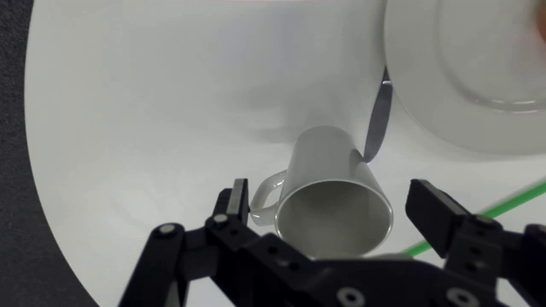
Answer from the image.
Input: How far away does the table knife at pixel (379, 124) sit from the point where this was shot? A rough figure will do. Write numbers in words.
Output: twenty-nine centimetres
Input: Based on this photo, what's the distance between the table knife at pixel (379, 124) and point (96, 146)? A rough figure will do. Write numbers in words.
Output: thirty-one centimetres
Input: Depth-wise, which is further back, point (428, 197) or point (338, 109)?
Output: point (338, 109)
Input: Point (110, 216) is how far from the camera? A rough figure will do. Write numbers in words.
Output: forty centimetres
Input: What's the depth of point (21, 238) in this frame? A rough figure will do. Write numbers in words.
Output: one hundred sixty-four centimetres
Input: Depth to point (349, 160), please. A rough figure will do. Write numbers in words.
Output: twenty-three centimetres
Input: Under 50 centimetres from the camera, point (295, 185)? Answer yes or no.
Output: yes
